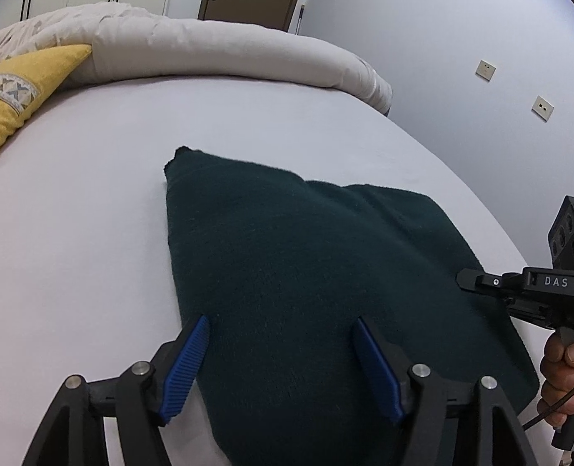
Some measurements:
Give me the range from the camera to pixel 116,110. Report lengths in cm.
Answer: 32.2 cm
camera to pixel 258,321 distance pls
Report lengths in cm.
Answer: 12.6 cm
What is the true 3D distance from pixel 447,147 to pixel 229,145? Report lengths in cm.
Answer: 130.8 cm
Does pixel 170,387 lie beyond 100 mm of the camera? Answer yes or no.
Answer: No
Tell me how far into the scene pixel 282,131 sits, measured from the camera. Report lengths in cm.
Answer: 35.3 cm
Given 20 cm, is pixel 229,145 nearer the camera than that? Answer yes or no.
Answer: No
